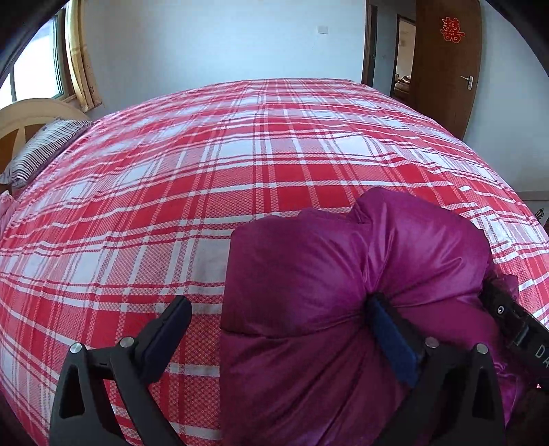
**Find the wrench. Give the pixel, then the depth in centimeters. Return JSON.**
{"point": null, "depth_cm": null}

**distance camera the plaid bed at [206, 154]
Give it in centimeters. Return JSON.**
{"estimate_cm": 24.4}

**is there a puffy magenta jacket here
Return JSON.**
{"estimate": true}

